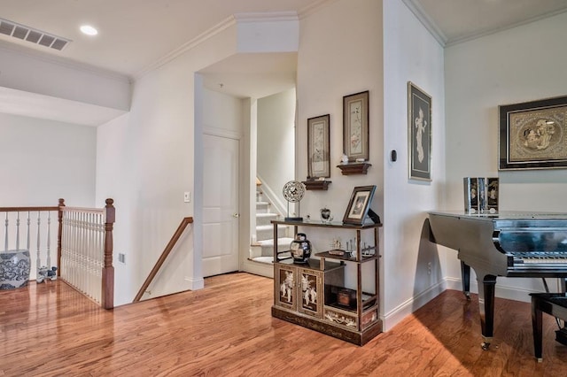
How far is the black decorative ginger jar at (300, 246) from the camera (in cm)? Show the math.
Opposite edges: (300, 232), (300, 263)
Physical span ≈ 27.9 cm
Span in the image = 263 - 232 = 31 px
Focal length ≈ 320 px
Depth = focal length * physical span / span in the image = 320 * 27.9 / 31 = 288.0 cm
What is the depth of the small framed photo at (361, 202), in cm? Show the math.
Opposite edges: (365, 185), (352, 224)
Physical span ≈ 33.0 cm
Span in the image = sqrt((365 - 352)^2 + (224 - 185)^2) = 41 px
Depth = focal length * physical span / span in the image = 320 * 33.0 / 41 = 257.6 cm
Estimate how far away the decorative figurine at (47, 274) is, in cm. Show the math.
Opposite edges: (36, 275), (56, 275)
Physical span ≈ 26.6 cm
Span in the image = 56 - 36 = 20 px
Depth = focal length * physical span / span in the image = 320 * 26.6 / 20 = 425.6 cm
